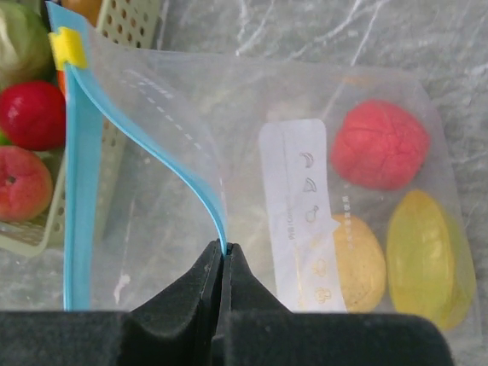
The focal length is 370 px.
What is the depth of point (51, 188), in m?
0.40
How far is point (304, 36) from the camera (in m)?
0.34
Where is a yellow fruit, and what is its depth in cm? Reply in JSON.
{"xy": [432, 276], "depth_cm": 25.2}
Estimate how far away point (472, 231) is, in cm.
28.0
